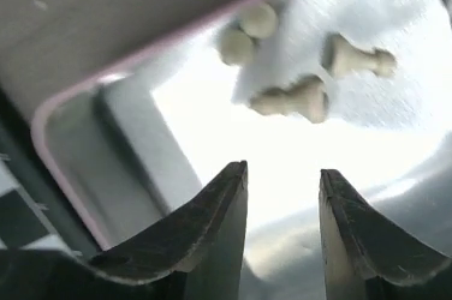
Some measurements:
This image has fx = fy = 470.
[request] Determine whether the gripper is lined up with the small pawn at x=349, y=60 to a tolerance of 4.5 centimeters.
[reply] Yes.
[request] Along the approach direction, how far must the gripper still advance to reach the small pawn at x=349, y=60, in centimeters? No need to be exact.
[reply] 7
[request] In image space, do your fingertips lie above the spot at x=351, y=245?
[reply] Yes.
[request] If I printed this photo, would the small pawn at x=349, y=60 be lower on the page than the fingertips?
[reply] No.
